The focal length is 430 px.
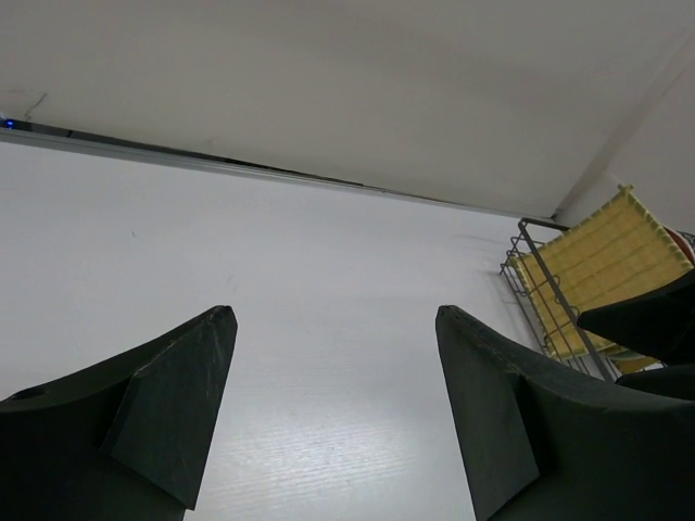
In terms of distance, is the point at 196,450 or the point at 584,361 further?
the point at 584,361

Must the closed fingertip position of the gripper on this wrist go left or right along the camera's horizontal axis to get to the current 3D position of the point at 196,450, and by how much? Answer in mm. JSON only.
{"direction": "left", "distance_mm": 35}

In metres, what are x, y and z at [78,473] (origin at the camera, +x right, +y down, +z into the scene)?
(-0.042, 0.032, 0.065)

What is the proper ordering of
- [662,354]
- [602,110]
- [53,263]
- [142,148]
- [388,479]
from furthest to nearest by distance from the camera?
[602,110] → [142,148] → [53,263] → [388,479] → [662,354]

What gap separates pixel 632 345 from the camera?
332 mm

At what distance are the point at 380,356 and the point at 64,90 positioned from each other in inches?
21.94

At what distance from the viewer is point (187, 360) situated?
10.7 centimetres

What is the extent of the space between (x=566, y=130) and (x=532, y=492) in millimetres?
924

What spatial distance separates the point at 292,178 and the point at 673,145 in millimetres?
725

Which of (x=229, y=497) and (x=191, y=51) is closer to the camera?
(x=229, y=497)

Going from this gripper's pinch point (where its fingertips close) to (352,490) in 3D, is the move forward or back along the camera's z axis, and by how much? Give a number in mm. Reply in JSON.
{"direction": "forward", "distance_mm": 268}

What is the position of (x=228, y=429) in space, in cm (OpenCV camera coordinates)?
(-12.0, 15.9, 41.4)

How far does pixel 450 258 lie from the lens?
737mm

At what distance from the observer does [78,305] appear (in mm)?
443

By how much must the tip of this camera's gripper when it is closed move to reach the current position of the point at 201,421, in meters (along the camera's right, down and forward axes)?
(-0.035, 0.027, -0.032)

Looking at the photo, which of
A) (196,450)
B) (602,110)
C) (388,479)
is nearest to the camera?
(196,450)

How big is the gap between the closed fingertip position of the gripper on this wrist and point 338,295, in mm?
437

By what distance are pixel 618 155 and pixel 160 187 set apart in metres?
0.908

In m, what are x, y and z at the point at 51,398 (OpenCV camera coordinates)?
(-0.050, 0.022, 0.070)

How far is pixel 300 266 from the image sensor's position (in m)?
0.597

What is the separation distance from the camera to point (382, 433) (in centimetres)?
47.0

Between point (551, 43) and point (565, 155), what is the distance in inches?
10.70

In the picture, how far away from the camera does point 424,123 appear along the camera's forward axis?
29.63 inches

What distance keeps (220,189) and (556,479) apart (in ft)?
2.108

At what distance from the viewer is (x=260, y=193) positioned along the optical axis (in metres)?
0.672

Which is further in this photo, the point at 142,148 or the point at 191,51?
the point at 142,148

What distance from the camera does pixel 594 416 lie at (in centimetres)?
5.5
